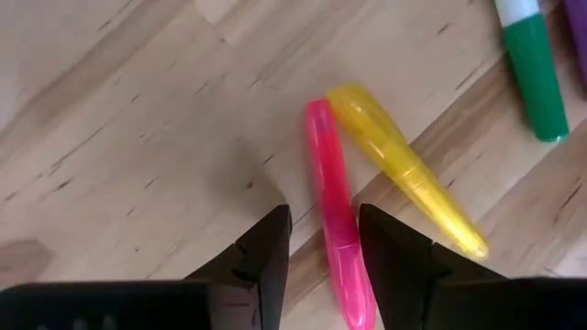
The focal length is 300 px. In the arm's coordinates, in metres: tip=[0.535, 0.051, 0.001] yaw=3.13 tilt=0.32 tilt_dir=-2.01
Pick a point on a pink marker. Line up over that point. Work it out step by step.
Pink marker: at (332, 198)
Going straight down, the gripper lands at: (326, 215)
Error right in the image ~ 0.002 m
Error up in the image ~ 0.007 m
Image right, in the arm's axes = (cos(yaw), sin(yaw)) = (cos(3.13), sin(3.13)) = (-1.000, 0.012)
Image up, in the arm's axes = (-sin(yaw), cos(yaw)) = (-0.012, -1.000)
Move = error right * image right + error up * image up = 0.002 * (-1.000, 0.012) + 0.007 * (-0.012, -1.000) = (-0.002, -0.007) m
Goal = tip + move = (0.535, 0.051) + (-0.002, -0.007) = (0.533, 0.044) m
Distance to move = sqrt((-0.002)**2 + (-0.007)**2) = 0.007 m
Lined up already (within 0.02 m)? 0.007 < 0.02, so yes
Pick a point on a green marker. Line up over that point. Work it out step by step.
Green marker: at (531, 78)
Going straight down, the gripper lands at: (326, 215)
Error right in the image ~ 0.076 m
Error up in the image ~ 0.050 m
Image right, in the arm's axes = (cos(yaw), sin(yaw)) = (cos(3.13), sin(3.13)) = (-1.000, 0.012)
Image up, in the arm's axes = (-sin(yaw), cos(yaw)) = (-0.012, -1.000)
Move = error right * image right + error up * image up = 0.076 * (-1.000, 0.012) + 0.050 * (-0.012, -1.000) = (-0.077, -0.049) m
Goal = tip + move = (0.535, 0.051) + (-0.077, -0.049) = (0.458, 0.002) m
Distance to move = sqrt((-0.077)**2 + (-0.049)**2) = 0.091 m
Lined up already (within 0.02 m)? 0.091 >= 0.02, so no
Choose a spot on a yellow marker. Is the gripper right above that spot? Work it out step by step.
Yellow marker: at (403, 179)
Going straight down, the gripper lands at: (326, 215)
Error right in the image ~ 0.028 m
Error up in the image ~ 0.013 m
Image right, in the arm's axes = (cos(yaw), sin(yaw)) = (cos(3.13), sin(3.13)) = (-1.000, 0.012)
Image up, in the arm's axes = (-sin(yaw), cos(yaw)) = (-0.012, -1.000)
Move = error right * image right + error up * image up = 0.028 * (-1.000, 0.012) + 0.013 * (-0.012, -1.000) = (-0.028, -0.013) m
Goal = tip + move = (0.535, 0.051) + (-0.028, -0.013) = (0.507, 0.038) m
Distance to move = sqrt((-0.028)**2 + (-0.013)**2) = 0.031 m
Lined up (within 0.02 m)? 0.031 >= 0.02, so no
